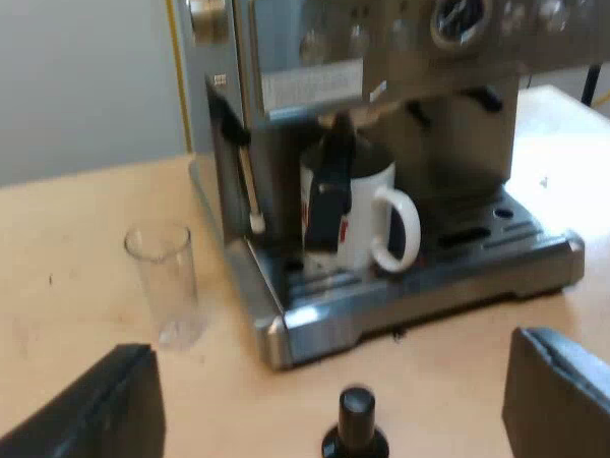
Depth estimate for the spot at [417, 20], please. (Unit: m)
0.403 m

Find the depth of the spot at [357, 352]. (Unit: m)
0.539 m

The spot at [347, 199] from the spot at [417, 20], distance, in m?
0.125 m

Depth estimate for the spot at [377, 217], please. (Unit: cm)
51.6 cm

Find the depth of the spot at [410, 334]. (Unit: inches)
21.9 in

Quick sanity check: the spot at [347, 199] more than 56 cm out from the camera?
no

